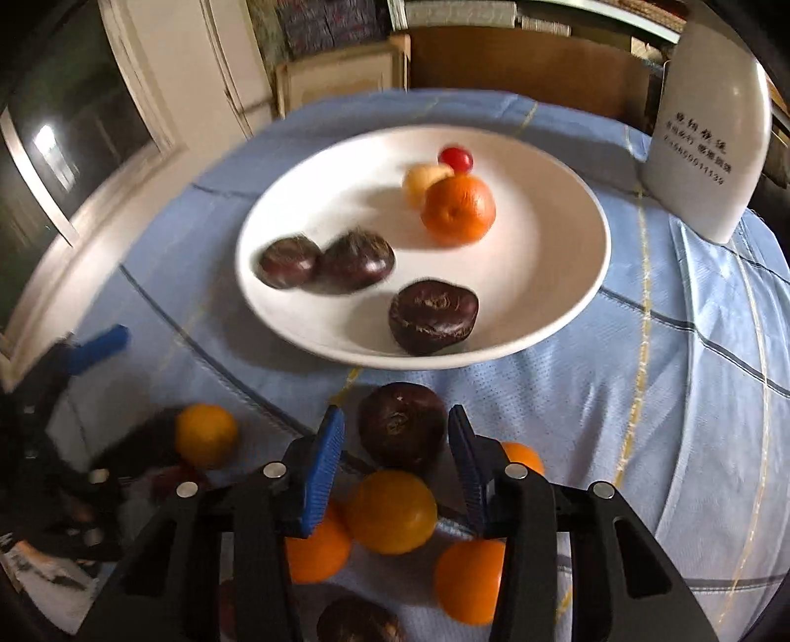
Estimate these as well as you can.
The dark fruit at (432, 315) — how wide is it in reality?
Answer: I'd say 45 mm.
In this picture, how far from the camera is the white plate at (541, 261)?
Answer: The white plate at (541, 261) sits about 178 mm away.
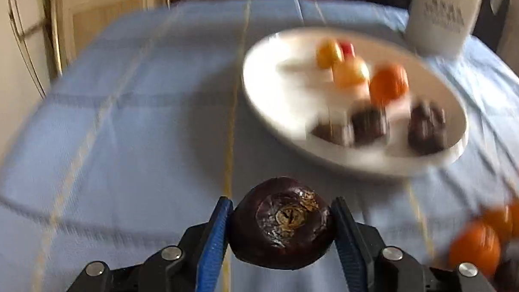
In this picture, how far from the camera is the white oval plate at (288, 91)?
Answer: The white oval plate at (288, 91) sits about 289 mm away.
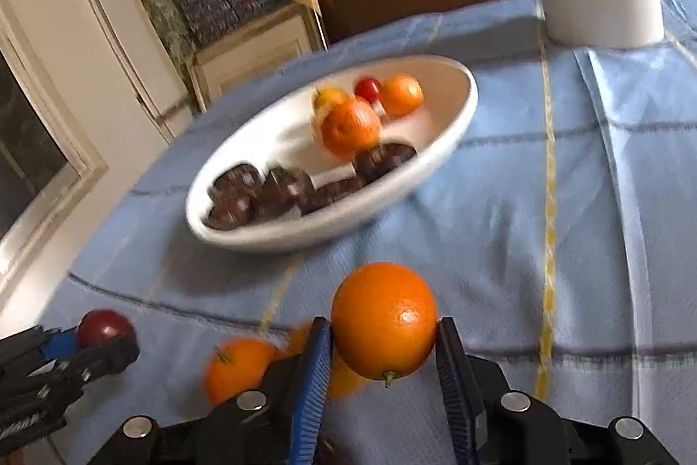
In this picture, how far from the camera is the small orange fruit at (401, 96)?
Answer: The small orange fruit at (401, 96) sits about 306 mm away.
